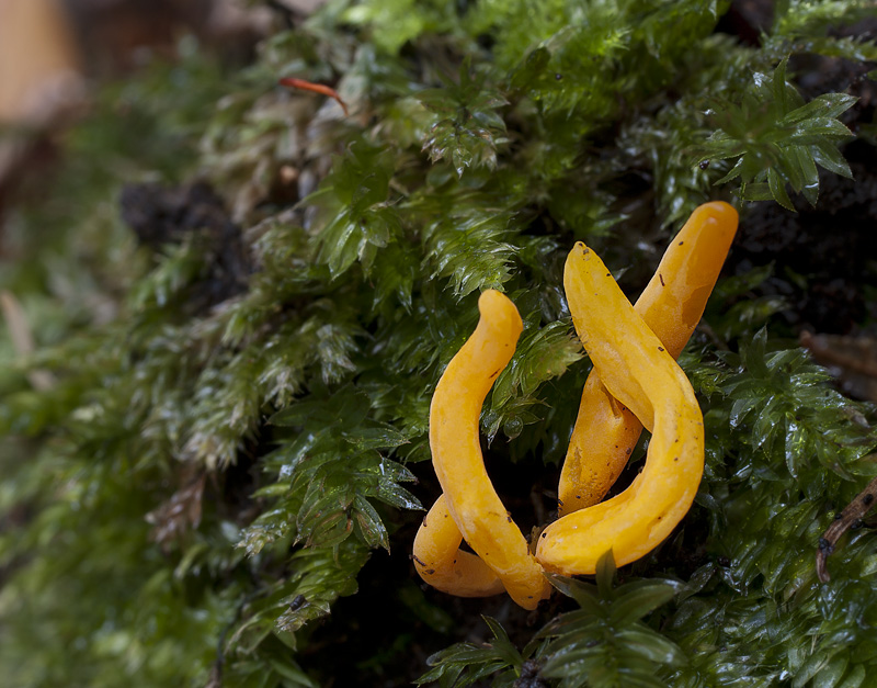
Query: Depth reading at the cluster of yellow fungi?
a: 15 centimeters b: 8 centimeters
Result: b
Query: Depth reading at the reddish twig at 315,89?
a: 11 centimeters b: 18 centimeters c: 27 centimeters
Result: a
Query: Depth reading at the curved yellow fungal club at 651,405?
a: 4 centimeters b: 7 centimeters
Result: b
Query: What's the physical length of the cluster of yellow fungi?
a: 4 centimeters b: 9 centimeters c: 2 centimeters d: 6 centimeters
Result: a
